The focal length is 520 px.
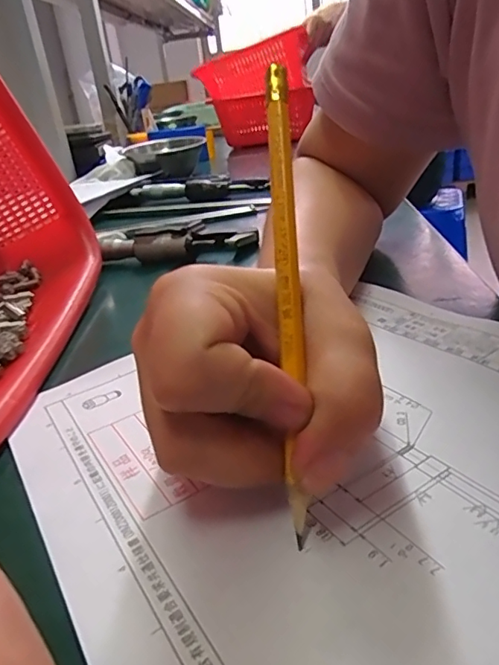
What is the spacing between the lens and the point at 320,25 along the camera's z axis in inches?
36.63

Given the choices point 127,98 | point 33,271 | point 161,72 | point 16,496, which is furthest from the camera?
point 161,72

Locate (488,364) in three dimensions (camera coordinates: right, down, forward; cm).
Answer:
(9.9, 1.3, 21.5)

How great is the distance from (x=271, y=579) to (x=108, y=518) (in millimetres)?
59

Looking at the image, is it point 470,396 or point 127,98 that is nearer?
point 470,396

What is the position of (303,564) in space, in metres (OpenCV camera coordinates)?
(0.015, 0.064, 0.142)

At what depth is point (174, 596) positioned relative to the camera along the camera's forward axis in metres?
0.138

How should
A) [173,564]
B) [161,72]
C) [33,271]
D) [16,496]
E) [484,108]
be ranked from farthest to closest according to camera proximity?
1. [161,72]
2. [33,271]
3. [484,108]
4. [16,496]
5. [173,564]

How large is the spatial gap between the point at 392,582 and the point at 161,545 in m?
0.067

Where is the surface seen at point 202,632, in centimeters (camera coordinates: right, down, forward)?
(-1.1, 7.4, 12.7)

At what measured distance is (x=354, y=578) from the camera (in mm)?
136

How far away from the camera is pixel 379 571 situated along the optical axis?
137mm

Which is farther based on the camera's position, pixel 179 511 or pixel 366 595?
pixel 179 511

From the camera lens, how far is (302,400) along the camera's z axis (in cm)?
14.4

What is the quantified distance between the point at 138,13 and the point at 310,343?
7.080 ft

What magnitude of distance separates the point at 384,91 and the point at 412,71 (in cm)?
1.8

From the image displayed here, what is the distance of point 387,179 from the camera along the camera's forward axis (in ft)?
1.075

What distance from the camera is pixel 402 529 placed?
0.148 meters

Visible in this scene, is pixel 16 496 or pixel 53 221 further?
pixel 53 221

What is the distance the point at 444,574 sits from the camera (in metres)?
0.134

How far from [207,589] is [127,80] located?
1.047 m

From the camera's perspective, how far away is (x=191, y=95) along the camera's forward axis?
242.6 cm

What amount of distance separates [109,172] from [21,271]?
40.3 cm
